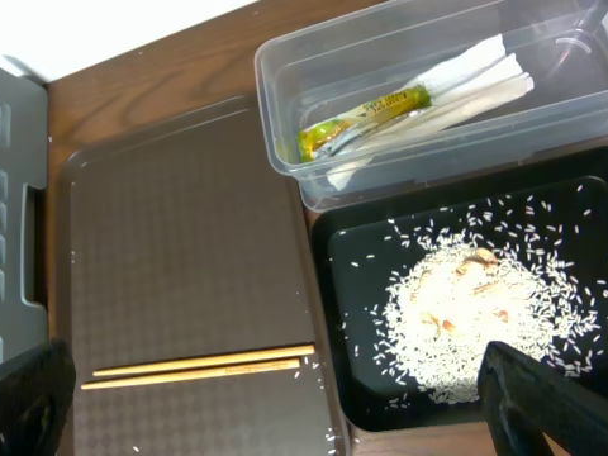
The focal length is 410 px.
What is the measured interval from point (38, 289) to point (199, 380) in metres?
0.235

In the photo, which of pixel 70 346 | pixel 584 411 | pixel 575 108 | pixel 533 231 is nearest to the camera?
pixel 584 411

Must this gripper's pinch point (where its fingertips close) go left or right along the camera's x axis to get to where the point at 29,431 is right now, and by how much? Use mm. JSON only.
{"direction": "left", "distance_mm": 47}

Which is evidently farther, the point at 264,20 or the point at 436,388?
the point at 264,20

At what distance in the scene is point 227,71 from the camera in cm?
49.0

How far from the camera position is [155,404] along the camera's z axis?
1.312 feet

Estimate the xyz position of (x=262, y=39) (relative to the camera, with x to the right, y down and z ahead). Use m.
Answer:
(-0.051, -0.227, 0.492)

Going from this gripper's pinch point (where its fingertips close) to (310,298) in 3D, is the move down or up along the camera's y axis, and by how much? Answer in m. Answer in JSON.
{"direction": "down", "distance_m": 0.033}

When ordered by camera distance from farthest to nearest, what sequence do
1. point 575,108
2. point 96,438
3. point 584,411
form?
point 96,438
point 575,108
point 584,411

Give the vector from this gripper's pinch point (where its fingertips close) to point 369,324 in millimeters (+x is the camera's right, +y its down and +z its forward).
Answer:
(66, 54, 286)

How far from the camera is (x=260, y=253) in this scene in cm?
41.9

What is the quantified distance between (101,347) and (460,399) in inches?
14.02

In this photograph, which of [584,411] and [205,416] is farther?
[205,416]

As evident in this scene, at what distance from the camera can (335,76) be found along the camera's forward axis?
1.357 ft

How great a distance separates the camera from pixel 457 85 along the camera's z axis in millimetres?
405

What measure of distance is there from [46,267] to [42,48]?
28.3cm

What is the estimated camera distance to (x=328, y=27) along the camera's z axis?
1.160 ft

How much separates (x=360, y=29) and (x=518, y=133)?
0.525 ft

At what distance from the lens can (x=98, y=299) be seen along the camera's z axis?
44.4 centimetres

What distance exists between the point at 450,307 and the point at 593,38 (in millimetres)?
285

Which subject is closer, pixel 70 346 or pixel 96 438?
pixel 96 438

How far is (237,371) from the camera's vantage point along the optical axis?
1.287 feet

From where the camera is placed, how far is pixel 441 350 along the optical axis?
1.188 ft

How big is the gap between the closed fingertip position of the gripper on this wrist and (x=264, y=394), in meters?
0.313

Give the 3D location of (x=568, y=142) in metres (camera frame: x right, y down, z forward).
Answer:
(0.231, -0.075, 0.378)

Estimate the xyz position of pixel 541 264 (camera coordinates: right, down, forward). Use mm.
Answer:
(201, 31, 365)

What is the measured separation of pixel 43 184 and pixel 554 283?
1.864 feet
